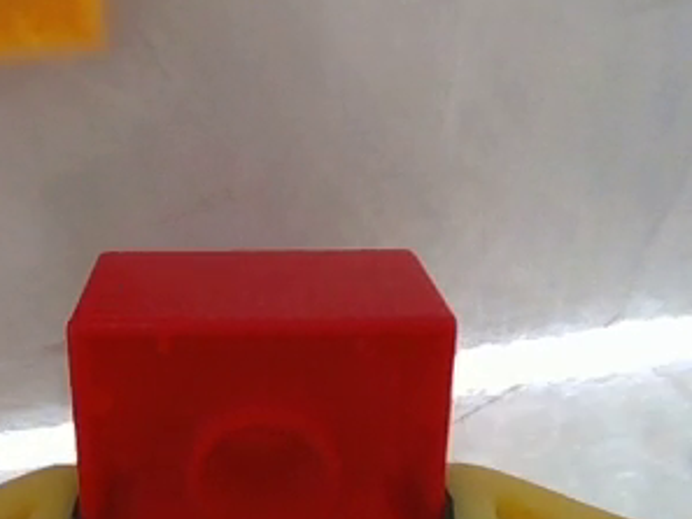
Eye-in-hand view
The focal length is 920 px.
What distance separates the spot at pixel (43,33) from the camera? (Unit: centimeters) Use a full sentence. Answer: The distance between the camera and the spot at pixel (43,33) comes out to 9.8 cm.
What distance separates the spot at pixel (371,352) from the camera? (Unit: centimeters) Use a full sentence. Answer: The distance between the camera and the spot at pixel (371,352) comes out to 7.5 cm.
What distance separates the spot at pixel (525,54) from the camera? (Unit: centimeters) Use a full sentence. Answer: The distance between the camera and the spot at pixel (525,54) comes out to 12.8 cm.
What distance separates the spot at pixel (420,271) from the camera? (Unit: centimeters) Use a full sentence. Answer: The distance between the camera and the spot at pixel (420,271) comes out to 8.6 cm.
